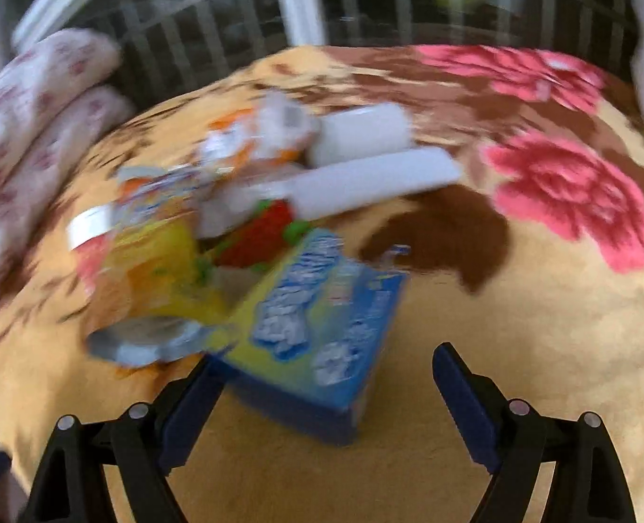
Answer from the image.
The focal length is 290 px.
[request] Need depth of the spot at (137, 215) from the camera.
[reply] About 4.7 in
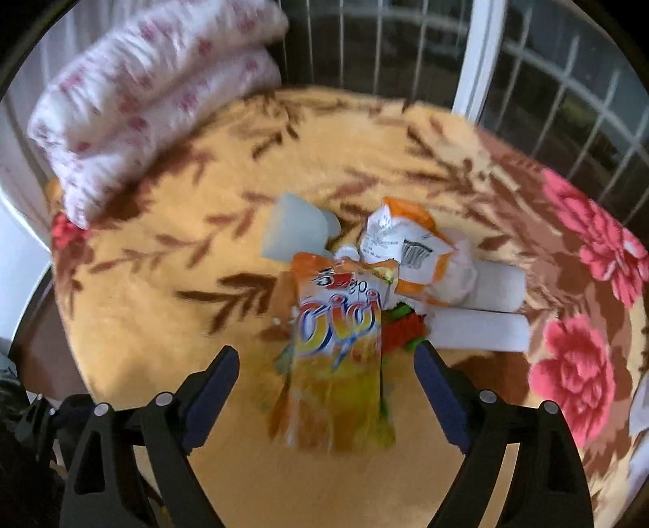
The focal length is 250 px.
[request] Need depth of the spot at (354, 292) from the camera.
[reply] About 6.3 in
